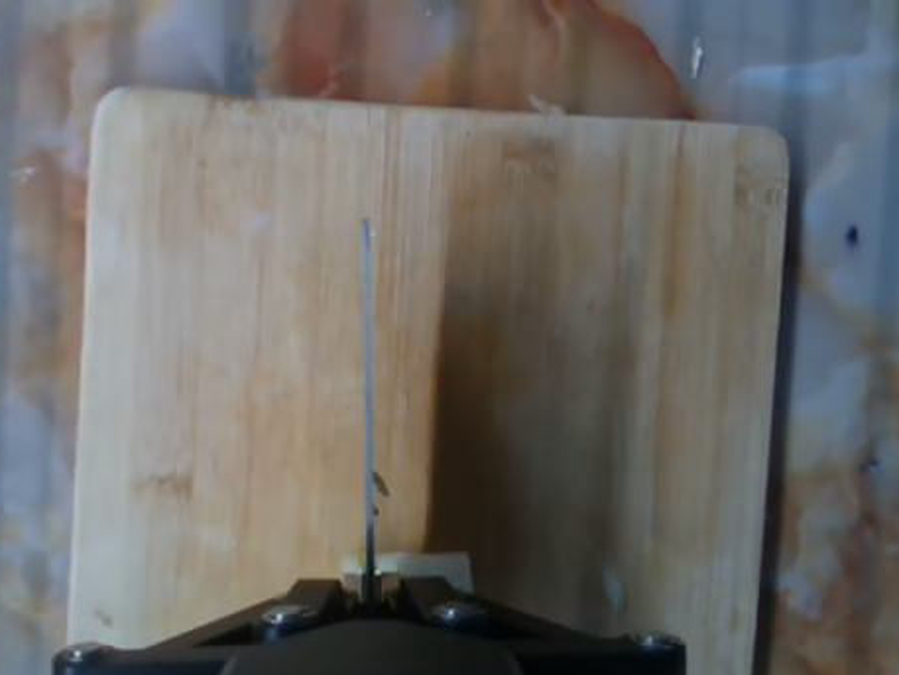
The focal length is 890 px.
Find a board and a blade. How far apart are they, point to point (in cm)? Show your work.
Board: at (581, 233), depth ≈ 30.2 cm
Blade: at (366, 237), depth ≈ 29.7 cm
Difference in the image plane ≈ 7.3 cm
Depth difference = 30.2 − 29.7 = 0.5 cm
Total distance = √(difference in the image plane² + depth difference²) = √(7.3² + 0.5²) = 7.3 cm
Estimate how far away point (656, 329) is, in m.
0.30
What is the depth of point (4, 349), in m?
0.31
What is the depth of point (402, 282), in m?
0.30
